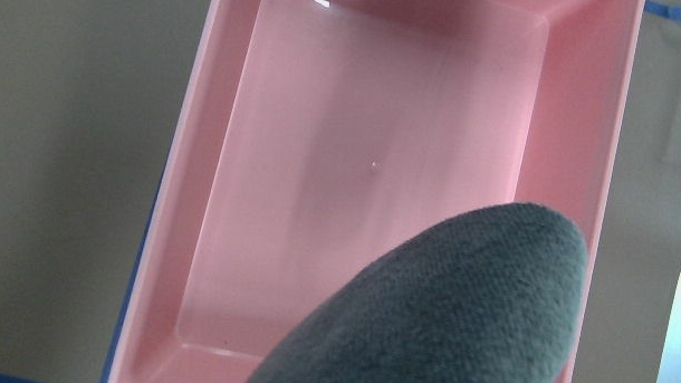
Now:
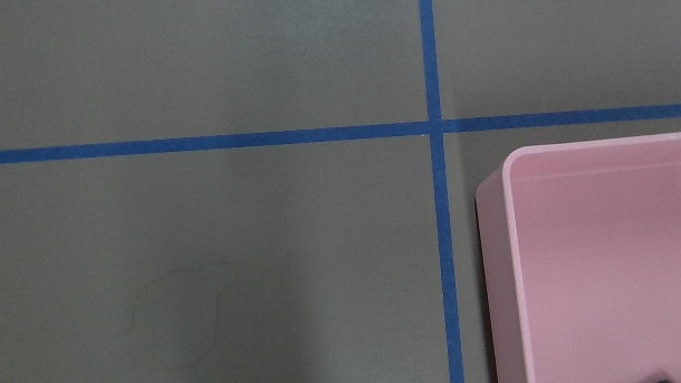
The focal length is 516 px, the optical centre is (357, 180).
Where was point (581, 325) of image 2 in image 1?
[322, 98]
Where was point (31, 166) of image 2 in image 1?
out of view
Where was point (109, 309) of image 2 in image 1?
out of view
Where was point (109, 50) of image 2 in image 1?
out of view
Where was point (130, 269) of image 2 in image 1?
out of view
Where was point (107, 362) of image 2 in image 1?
out of view
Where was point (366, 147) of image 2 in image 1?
out of view
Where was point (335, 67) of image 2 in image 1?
out of view
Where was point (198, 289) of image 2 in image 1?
out of view
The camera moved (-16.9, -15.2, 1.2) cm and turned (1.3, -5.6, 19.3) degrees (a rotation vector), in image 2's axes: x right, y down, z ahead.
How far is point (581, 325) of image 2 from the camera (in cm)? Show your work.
Same point in image 1: (322, 98)
Lens distortion: small
With the camera's turn undone = (322, 98) rotated by (-1.3, 5.6, -19.3) degrees = (349, 118)
Shift in x = 349 − 581 = -232 px
Pixels from centre = 349 − 357 = -8 px
Depth = (focal length × move right − pixels from centre × move ahead) ÷ shift = (516 × (-16.9) − (-8) × 1.2) ÷ (-232) = (-8720.4 − (-9.6)) ÷ (-232) = -8710.8 ÷ (-232) = 37.5 cm
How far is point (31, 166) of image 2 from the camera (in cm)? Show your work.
Same point in image 1: out of view, so can't triangulate
Depth by eye ≈ 38.2 cm
